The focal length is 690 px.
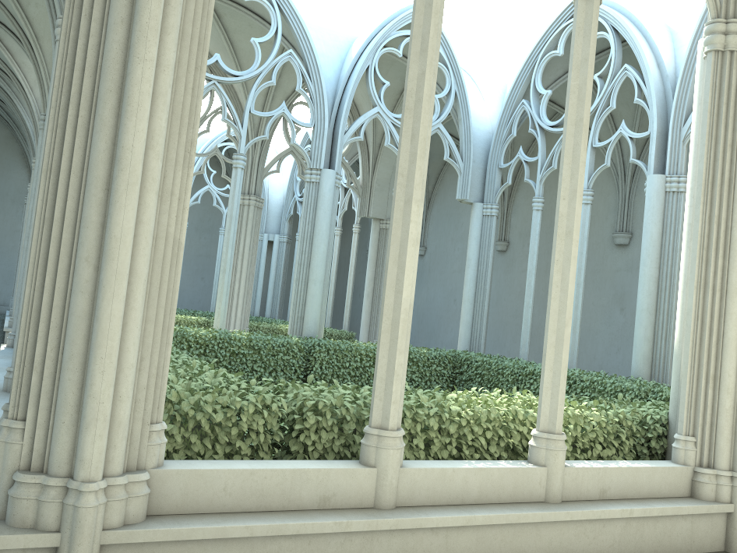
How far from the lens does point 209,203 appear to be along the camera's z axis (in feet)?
96.8

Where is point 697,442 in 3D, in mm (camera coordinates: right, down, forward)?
(2492, 1259, 5262)

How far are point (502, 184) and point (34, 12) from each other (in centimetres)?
1305

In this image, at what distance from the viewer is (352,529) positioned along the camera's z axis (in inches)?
146

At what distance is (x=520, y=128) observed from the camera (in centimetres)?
1964

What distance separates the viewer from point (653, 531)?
4.82 metres

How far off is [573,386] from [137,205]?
8586mm

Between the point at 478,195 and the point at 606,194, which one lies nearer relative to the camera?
the point at 478,195

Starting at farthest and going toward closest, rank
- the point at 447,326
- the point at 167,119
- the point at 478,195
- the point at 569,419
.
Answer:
1. the point at 447,326
2. the point at 478,195
3. the point at 569,419
4. the point at 167,119

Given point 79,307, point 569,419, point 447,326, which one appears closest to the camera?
point 79,307

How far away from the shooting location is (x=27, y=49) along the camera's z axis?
14933 mm

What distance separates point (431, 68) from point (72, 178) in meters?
2.17

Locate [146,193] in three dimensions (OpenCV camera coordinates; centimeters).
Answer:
(-105, -39, 327)

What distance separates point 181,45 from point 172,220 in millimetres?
880

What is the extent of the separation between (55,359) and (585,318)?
1601 centimetres

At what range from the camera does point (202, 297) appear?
2935 centimetres

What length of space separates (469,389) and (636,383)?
3.95 metres

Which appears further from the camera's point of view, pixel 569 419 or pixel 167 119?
pixel 569 419

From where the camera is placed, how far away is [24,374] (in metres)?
3.19

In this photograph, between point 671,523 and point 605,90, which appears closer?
point 671,523

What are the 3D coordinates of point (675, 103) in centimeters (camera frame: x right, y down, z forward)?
(474, -267, 1066)

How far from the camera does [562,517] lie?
4383 mm

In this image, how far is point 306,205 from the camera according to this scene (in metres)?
12.9
